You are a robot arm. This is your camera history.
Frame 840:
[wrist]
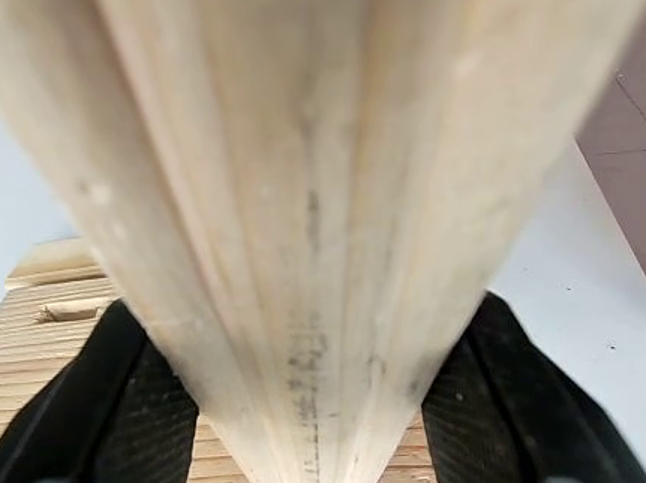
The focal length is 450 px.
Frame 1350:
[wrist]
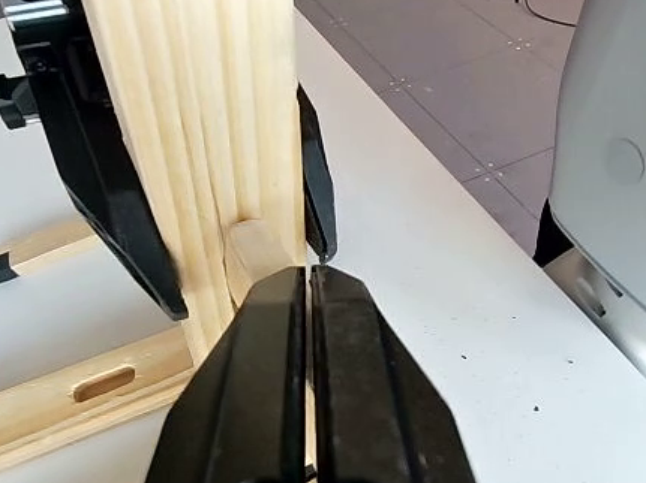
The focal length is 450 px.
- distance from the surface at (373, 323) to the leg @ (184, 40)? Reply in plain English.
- It comes to 69 millimetres.
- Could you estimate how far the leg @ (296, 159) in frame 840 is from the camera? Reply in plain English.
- Roughly 43 millimetres from the viewpoint.
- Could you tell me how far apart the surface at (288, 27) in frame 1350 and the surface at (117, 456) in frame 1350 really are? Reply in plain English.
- Just about 214 millimetres.
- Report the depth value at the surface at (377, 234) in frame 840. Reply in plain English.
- Roughly 50 millimetres.
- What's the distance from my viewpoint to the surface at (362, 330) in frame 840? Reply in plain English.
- 59 millimetres.
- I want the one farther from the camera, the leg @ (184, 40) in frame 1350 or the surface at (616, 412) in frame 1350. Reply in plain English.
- The surface at (616, 412) in frame 1350 is further.
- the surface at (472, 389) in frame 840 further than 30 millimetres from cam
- Yes
